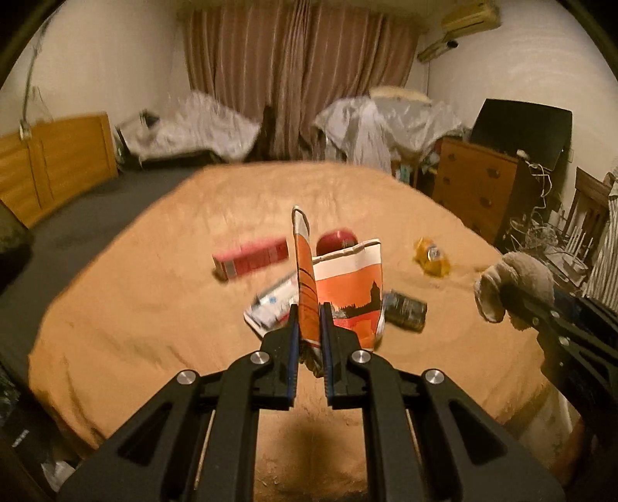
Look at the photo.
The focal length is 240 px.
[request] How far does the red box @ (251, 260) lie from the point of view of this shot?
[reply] 15.7 inches
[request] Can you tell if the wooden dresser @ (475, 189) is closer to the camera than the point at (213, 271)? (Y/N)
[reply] N
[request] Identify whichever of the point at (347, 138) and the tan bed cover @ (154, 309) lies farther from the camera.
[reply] The point at (347, 138)
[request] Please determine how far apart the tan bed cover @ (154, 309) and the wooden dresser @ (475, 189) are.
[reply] 64.2 inches
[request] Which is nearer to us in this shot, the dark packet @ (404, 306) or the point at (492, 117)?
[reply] The dark packet @ (404, 306)
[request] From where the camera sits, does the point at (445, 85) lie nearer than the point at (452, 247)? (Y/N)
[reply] N
